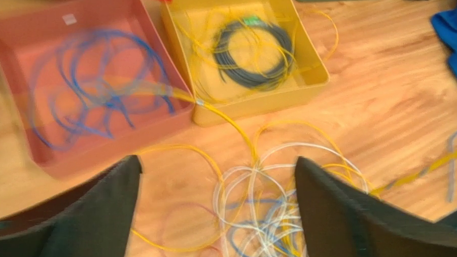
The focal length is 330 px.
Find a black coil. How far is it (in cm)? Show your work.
Pixel: (267, 80)
Edge pixels: (218, 40), (291, 67)
Span in the image = √((291 − 218)² + (67 − 40)²) = 78 px
Actual span ≈ 11.6 cm
Distance = focal length × actual span / span in the image = 330 × 11.6 / 78 = 49.1 cm
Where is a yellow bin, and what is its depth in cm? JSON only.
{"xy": [212, 1], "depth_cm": 50.7}
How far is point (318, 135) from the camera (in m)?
0.461
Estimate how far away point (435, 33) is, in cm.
58.2
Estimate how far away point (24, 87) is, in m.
0.418
